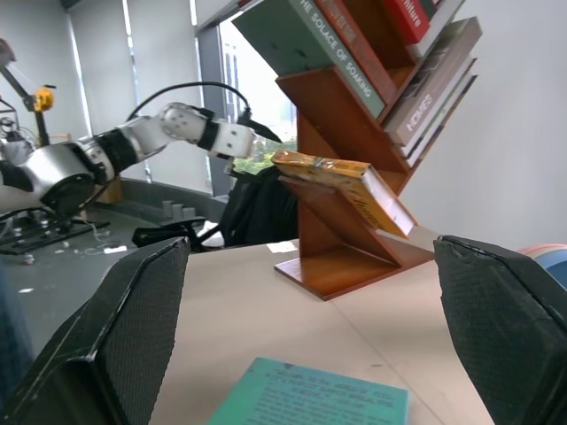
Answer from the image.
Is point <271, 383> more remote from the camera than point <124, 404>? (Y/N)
Y.
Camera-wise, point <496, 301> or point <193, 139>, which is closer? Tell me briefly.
Point <496, 301>, it seems.
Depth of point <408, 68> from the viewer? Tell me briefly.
I'd estimate 575 millimetres.
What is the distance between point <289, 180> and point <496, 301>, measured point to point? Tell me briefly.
Best guess: 541 millimetres.
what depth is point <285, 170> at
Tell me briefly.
It's 556 millimetres away.
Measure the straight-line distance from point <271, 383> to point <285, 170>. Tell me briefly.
I'd say 317 millimetres.
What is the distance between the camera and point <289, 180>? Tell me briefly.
606 millimetres from the camera.
